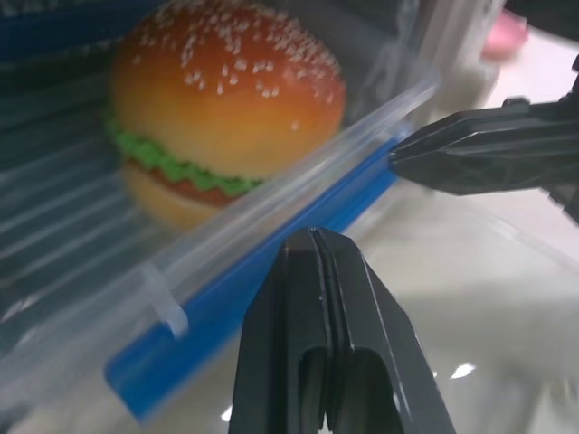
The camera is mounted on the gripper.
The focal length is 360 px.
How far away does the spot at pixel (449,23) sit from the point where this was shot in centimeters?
~18.0 cm.
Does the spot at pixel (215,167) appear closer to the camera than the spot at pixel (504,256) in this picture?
Yes.
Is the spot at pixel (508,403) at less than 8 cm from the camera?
No.
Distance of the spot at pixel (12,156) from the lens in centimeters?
~17.9 cm.
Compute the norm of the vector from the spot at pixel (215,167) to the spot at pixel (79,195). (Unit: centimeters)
~8.0 cm.
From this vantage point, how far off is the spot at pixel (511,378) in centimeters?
~16.3 cm.
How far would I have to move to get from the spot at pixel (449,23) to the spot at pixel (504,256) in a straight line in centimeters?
~13.5 cm.
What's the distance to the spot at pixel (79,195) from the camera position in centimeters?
~17.4 cm.
